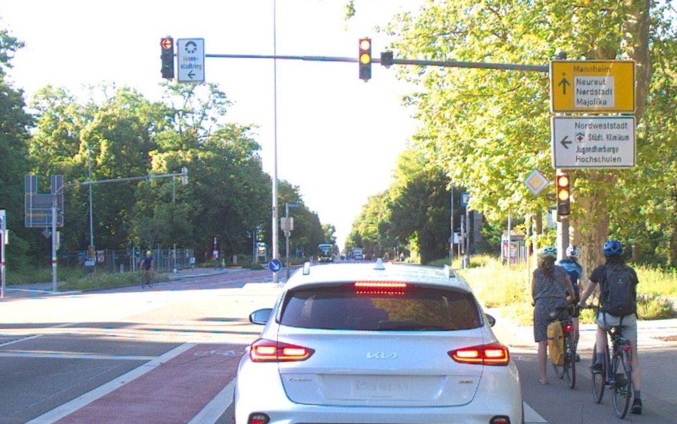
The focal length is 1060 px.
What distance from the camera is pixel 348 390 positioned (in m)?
6.06

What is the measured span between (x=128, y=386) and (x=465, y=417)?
760cm

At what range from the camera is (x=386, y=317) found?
619cm

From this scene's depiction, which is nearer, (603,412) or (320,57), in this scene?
(603,412)

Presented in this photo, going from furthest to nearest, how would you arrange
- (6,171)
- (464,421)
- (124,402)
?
(6,171), (124,402), (464,421)

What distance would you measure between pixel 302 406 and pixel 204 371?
8608mm

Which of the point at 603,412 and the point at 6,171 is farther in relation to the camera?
the point at 6,171

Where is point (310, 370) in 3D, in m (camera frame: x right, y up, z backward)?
(-0.16, -0.87, -6.11)

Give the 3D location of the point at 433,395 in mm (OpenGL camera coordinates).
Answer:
(534, -985, -5920)

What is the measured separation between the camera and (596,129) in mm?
22170

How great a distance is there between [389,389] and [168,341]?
1395 cm

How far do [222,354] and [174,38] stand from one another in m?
8.26

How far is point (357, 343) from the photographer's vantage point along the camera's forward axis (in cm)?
609

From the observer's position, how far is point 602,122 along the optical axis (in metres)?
22.2

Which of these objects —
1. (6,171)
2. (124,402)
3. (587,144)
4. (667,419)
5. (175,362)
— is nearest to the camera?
(667,419)

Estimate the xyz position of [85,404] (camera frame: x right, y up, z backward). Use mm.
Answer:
(-2650, -1924, -11256)

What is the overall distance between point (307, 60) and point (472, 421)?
17.3 metres

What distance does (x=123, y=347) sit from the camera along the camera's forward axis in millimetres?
17905

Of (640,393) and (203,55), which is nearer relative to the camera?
(640,393)

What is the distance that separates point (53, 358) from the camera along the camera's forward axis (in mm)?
16086

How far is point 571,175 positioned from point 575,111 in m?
3.70

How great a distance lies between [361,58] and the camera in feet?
73.7

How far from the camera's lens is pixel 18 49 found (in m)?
64.4
